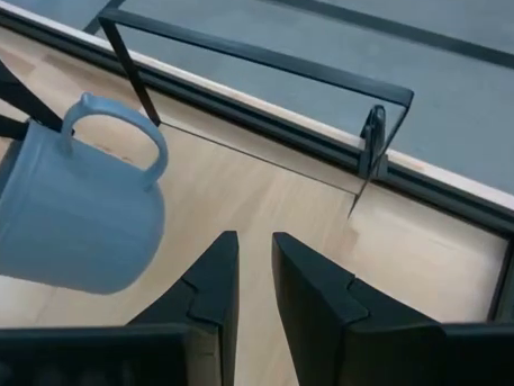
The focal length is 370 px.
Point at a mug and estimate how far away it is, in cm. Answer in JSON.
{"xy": [66, 232], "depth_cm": 18.4}
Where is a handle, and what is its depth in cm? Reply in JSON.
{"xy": [93, 105], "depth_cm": 17.8}
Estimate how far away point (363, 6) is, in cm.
159.8
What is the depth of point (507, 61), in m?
1.396
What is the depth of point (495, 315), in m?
0.294
